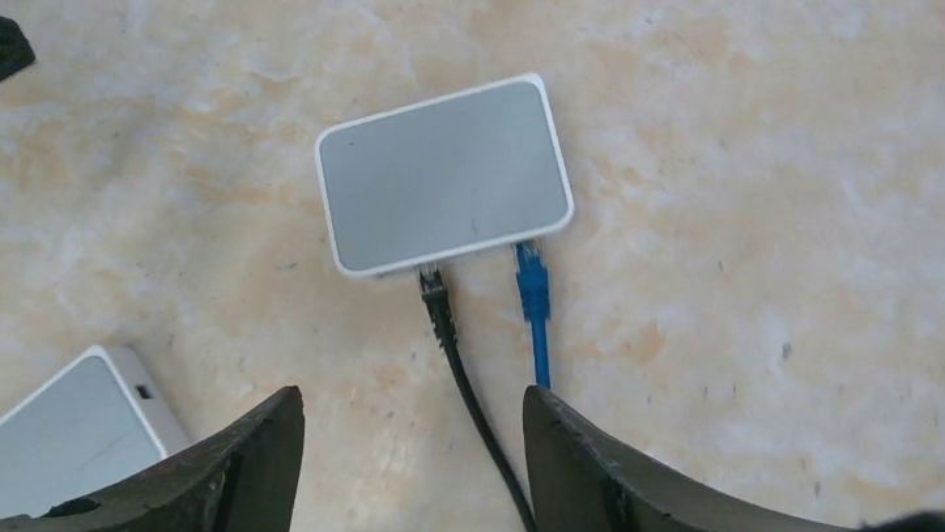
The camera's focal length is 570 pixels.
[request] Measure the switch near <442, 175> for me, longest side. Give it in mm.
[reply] 103
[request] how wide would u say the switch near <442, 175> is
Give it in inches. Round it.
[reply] 3
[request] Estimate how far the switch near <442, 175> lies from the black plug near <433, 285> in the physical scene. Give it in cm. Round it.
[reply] 5
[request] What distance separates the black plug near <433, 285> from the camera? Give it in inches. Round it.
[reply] 10
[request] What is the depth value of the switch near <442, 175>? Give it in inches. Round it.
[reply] 9
